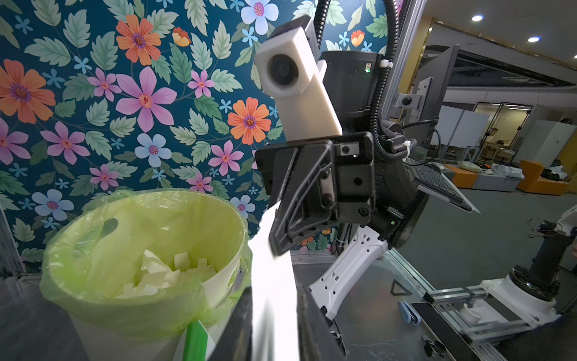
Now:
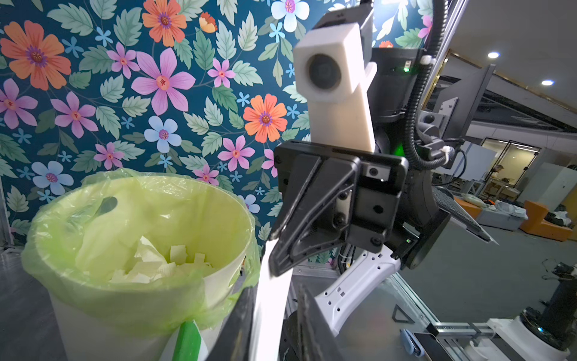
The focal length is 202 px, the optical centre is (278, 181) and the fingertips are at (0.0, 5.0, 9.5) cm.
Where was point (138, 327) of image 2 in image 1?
[151, 332]
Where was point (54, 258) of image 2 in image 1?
[69, 284]
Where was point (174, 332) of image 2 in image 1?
[183, 333]
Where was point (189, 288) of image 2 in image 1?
[190, 294]
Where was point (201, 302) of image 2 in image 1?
[203, 304]
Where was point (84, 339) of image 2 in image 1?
[105, 349]
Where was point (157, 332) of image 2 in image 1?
[168, 335]
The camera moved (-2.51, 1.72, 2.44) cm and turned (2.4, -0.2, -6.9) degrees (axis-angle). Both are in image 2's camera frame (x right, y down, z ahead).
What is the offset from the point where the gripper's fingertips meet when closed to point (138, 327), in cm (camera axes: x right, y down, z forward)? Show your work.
Same point in image 1: (151, 332)
Lens distortion: small
With the camera's turn undone = (151, 332) rotated by (-2.4, 0.2, 6.9) degrees = (130, 328)
Disparity in x = 130 - 138 = -8 px, too small to triangulate
Estimated depth: about 20.6 cm
Right of the camera: about -14.3 cm
Down from the camera: about 13.9 cm
Offset = (right, down, depth) - fingertips = (-14.3, 13.9, 20.6) - (0.0, 5.0, 9.5) = (-14.3, 8.9, 11.1) cm
Between the fingers? no
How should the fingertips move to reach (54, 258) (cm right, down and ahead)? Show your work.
Same point in image 1: (69, 284)
Lens distortion: small, but non-square pixels can throw off triangulation
Estimated depth: about 19.7 cm
Right of the camera: about -21.9 cm
Down from the camera: about 7.0 cm
Offset = (right, down, depth) - fingertips = (-21.9, 7.0, 19.7) - (0.0, 5.0, 9.5) = (-21.9, 2.0, 10.2) cm
Between the fingers? no
